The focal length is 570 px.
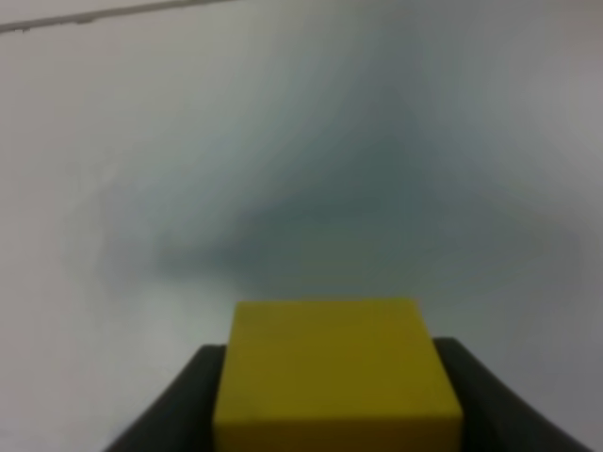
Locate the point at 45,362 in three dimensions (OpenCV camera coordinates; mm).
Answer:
(-87, 45, 195)

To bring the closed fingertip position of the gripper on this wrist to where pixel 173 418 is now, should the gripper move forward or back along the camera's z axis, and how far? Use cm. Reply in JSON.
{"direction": "back", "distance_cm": 2.0}

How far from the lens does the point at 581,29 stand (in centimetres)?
17.3

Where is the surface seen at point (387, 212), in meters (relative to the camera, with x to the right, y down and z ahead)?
(0.027, -0.005, 0.184)

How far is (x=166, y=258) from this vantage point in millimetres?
190

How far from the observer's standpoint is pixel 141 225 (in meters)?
0.19

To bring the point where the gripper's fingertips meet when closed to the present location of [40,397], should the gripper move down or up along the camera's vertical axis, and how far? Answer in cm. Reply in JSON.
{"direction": "down", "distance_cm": 2.8}

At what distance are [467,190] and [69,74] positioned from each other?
5.17 inches

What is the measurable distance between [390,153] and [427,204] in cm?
2.0

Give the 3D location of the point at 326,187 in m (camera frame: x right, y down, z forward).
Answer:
(0.007, -0.013, 0.184)

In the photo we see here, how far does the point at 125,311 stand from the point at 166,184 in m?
0.04

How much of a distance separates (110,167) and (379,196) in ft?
0.29

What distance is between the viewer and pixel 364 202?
0.18 meters

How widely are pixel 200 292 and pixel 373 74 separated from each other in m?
0.09

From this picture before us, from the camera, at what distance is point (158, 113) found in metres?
0.18

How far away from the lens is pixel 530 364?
102 millimetres

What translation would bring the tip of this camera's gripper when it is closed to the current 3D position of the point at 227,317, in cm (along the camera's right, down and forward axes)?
(-2.8, 0.1, 7.1)

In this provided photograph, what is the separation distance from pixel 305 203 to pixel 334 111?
0.03 metres

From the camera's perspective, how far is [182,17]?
0.592 ft

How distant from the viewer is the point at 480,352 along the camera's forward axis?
18.6 centimetres

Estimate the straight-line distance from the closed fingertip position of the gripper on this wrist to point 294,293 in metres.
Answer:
0.07

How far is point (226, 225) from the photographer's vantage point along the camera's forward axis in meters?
0.19
